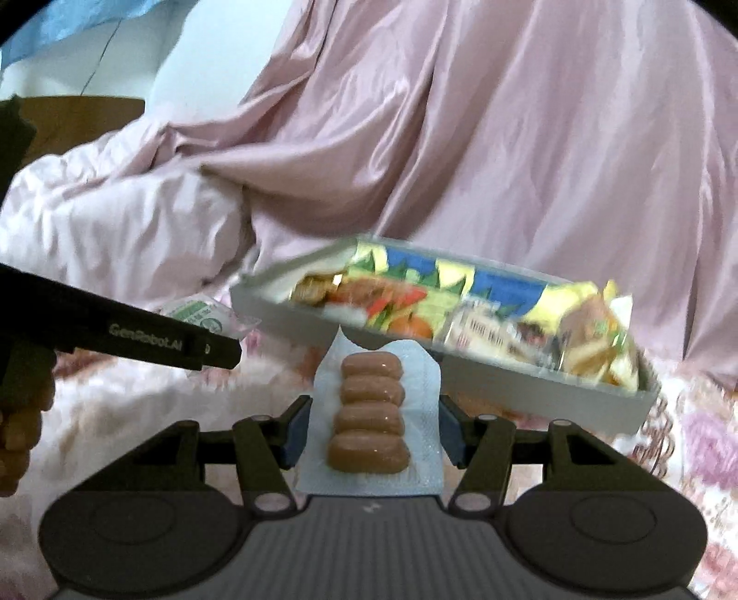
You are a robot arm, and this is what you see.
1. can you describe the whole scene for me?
a black gripper is holding a clear pack of brown, sausage-like pieces over a floral cloth. behind it is a grey box with a colorful lining and various packaged items inside, with pink fabric draped in the background. a hand and a black bar with white lettering show at the left edge.
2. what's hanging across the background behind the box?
a pale pink curtain or cloth
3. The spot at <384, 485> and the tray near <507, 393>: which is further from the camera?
The tray near <507, 393>, it's more distant.
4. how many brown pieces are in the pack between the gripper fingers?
four
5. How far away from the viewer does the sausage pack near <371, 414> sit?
Somewhere near 122 mm.
